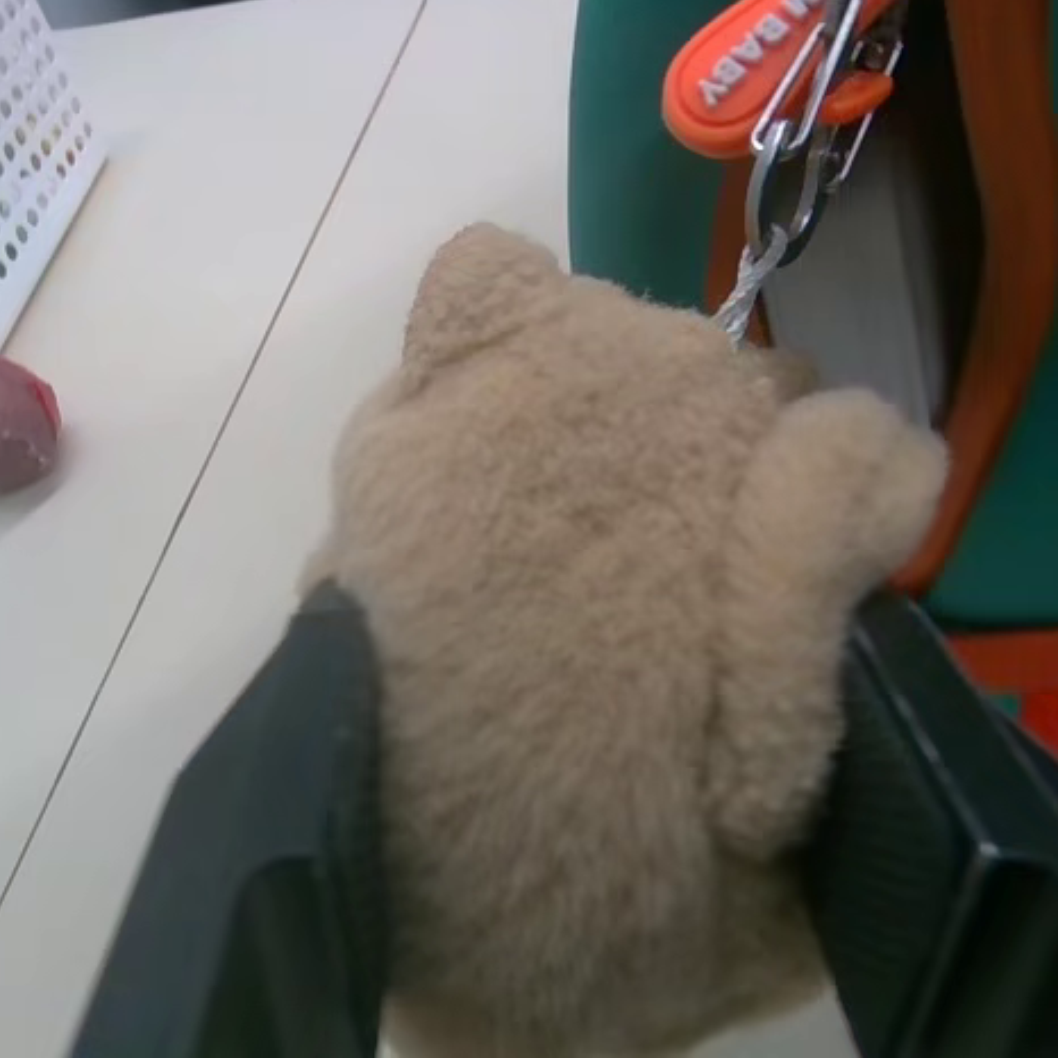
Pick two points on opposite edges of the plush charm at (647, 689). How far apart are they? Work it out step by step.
Actual size ≈ 3.8 cm
Opposite edges: (368, 621), (840, 737)
Apparent size = √((840 − 368)² + (737 − 621)²) = 486 px
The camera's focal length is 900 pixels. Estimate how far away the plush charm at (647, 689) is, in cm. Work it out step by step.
Depth = focal length × actual size / apparent size = 900 × 3.8 / 486 = 7.0 cm
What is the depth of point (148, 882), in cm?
6.0
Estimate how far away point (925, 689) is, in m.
0.062
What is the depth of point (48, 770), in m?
0.322
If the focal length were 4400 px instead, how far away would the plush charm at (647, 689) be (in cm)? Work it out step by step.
Depth = focal length × actual size / apparent size = 4400 × 3.8 / 486 = 34.4 cm
